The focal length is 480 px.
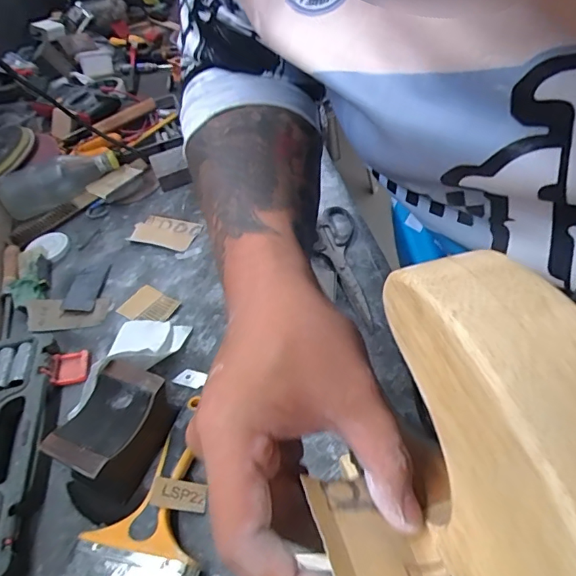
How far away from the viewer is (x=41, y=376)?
47.7 cm

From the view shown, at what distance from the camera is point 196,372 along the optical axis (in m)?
0.485

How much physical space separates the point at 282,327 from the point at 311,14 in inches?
4.93

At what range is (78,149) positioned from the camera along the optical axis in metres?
0.797

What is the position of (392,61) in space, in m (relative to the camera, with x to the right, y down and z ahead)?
(0.036, -0.078, 0.166)

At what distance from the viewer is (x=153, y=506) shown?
377mm

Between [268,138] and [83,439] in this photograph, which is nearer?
[268,138]

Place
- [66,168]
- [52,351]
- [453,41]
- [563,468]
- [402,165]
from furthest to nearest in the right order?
[66,168] → [52,351] → [402,165] → [453,41] → [563,468]

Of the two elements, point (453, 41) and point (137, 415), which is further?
point (137, 415)

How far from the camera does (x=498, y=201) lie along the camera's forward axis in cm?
18.7

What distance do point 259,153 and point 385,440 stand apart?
176mm

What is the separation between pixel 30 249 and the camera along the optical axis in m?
0.649

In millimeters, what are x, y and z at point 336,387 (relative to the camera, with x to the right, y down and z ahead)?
(20, 41, 198)

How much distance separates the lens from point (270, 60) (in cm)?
30.3

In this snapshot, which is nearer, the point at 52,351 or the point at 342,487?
the point at 342,487

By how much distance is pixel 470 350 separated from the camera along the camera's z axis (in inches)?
5.00

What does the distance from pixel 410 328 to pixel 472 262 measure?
29 millimetres

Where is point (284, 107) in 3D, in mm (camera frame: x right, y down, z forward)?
(-2, -115, 307)

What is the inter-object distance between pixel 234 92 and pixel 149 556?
0.329 meters

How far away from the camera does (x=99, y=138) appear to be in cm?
78.8

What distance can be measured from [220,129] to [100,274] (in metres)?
0.379

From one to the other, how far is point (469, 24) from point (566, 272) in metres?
0.095

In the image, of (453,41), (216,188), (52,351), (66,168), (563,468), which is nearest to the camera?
(563,468)
